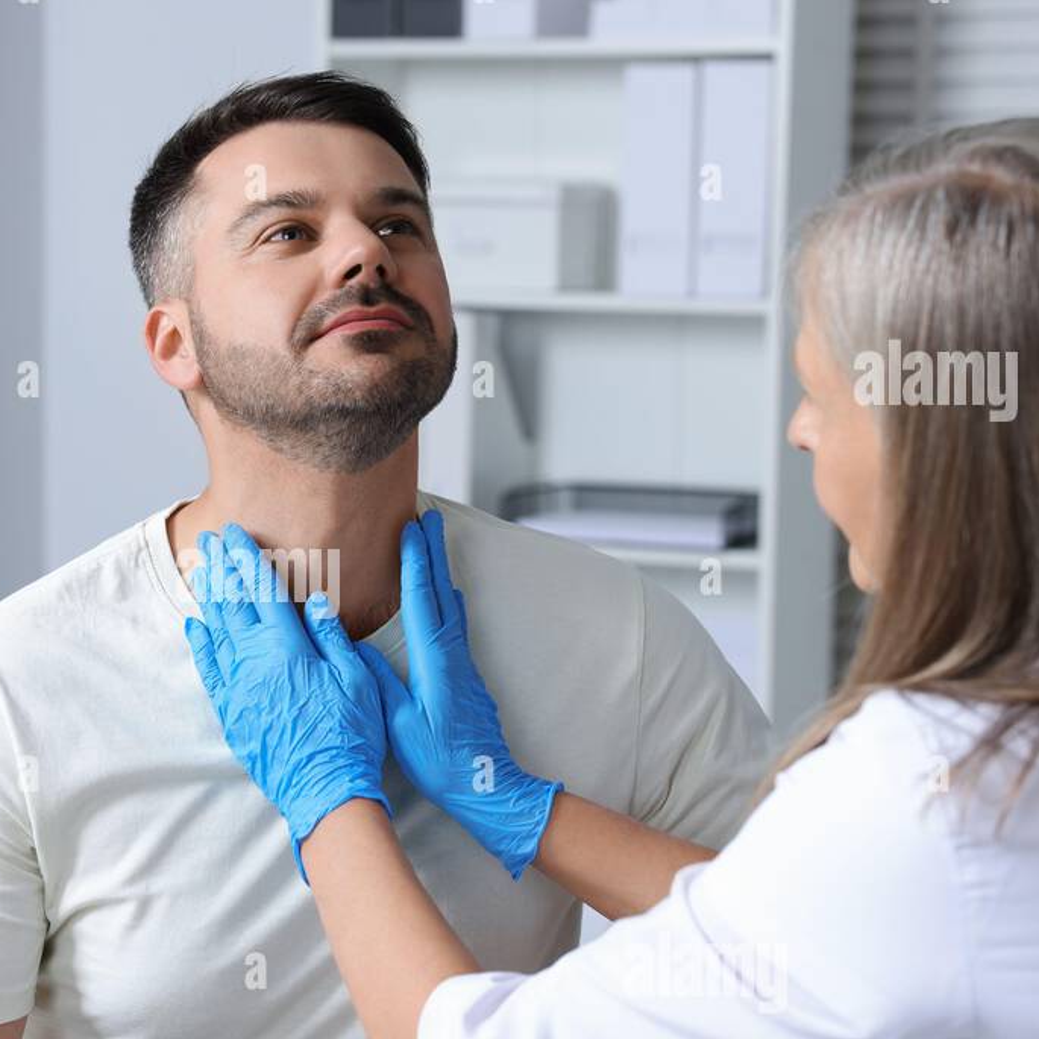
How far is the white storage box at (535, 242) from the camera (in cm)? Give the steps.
Edges: (436, 236), (615, 236)
True size ≈ 25.5 cm
Apparent size = 615 - 436 = 179 px
Focal length ≈ 2230 px
Distance from the camera = focal length · true size / apparent size = 2230 · 25.5 / 179 = 317.7 cm
